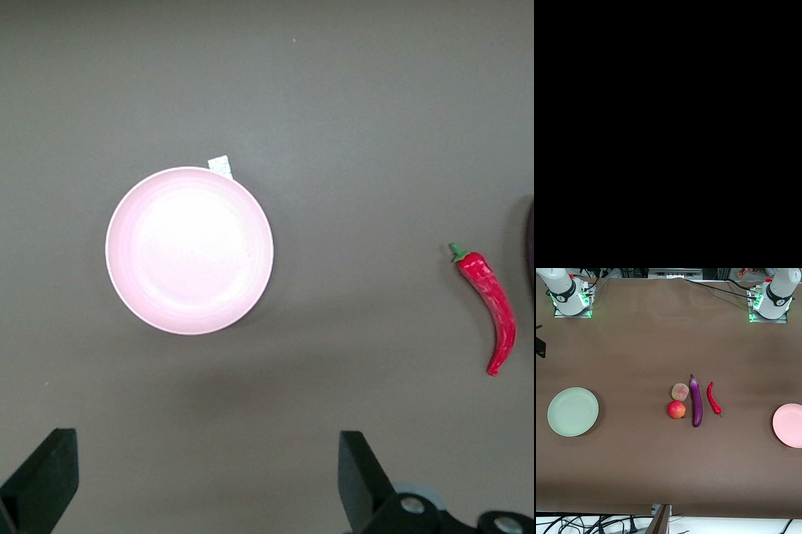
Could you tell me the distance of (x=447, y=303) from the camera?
22.15 inches

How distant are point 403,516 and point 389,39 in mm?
548

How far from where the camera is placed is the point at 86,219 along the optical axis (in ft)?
1.739

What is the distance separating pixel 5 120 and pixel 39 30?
114mm

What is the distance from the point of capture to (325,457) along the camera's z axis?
0.574 metres

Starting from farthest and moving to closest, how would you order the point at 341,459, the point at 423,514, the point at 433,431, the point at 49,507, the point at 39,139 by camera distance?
the point at 433,431
the point at 39,139
the point at 341,459
the point at 49,507
the point at 423,514

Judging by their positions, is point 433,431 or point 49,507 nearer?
point 49,507

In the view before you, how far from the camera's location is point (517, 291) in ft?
1.855

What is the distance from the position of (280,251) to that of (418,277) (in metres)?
0.172

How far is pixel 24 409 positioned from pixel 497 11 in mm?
757

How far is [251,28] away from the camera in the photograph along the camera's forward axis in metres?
0.519

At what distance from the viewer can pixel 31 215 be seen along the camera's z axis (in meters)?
0.526

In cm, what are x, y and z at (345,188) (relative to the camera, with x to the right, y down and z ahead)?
(9.3, -9.4, 54.4)

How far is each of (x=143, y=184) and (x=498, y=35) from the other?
449 mm

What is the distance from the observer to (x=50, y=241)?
1.739 feet

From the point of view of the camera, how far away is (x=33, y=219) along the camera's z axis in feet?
1.726

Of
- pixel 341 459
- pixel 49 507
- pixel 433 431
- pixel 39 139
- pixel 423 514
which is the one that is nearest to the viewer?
pixel 423 514

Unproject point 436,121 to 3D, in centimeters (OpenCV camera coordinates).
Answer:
(20.1, -17.3, 54.1)

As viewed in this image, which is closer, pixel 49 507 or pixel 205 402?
pixel 49 507

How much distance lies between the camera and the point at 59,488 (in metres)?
0.131

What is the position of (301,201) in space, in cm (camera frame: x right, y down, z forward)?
(4.0, -7.9, 54.2)

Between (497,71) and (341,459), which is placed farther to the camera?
(497,71)

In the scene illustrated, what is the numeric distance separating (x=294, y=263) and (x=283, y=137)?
0.502ft
